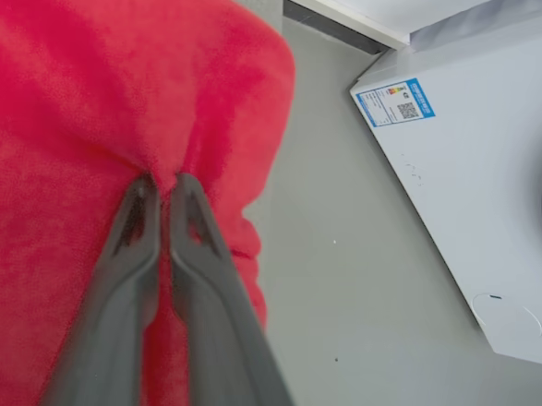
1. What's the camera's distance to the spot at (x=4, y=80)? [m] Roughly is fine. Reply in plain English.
In camera coordinates, the spot at (x=4, y=80) has a depth of 0.13 m.
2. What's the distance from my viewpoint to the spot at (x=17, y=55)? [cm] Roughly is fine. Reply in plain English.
The spot at (x=17, y=55) has a depth from the camera of 12 cm.
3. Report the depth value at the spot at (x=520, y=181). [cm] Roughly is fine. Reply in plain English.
The z-distance from the camera to the spot at (x=520, y=181) is 73 cm.
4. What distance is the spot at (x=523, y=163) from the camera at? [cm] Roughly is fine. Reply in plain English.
The camera sees the spot at (x=523, y=163) at a depth of 72 cm.
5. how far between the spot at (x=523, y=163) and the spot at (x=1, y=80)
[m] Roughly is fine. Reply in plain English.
Between the spot at (x=523, y=163) and the spot at (x=1, y=80), the distance is 0.73 m.
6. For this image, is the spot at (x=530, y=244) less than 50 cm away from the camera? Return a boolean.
False
